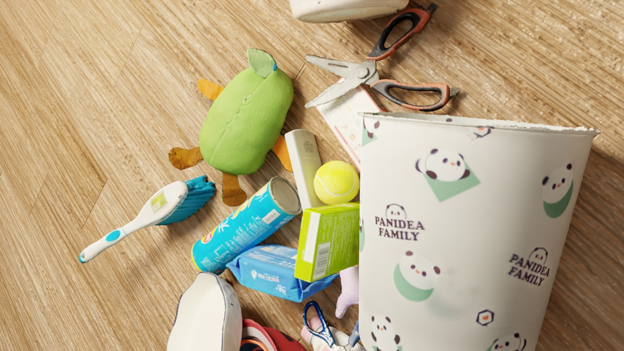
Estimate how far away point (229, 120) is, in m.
0.68
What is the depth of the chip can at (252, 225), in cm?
73.5
